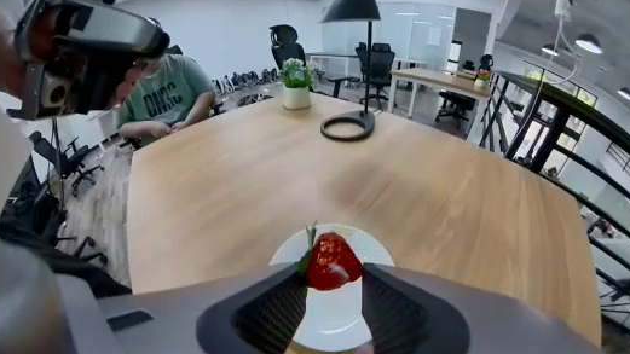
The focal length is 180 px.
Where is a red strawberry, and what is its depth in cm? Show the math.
Pixel: (331, 262)
Opposite edges: (324, 291), (340, 236)
Span in the image = √((340 − 324)² + (291 − 236)²) = 57 px
Physical span ≈ 2.9 cm
Depth = focal length × physical span / span in the image = 180 × 2.9 / 57 = 9.2 cm
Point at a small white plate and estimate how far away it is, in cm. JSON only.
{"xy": [335, 323], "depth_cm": 16.2}
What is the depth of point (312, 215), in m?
0.278
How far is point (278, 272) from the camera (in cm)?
7.3
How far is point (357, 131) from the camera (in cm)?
51.1
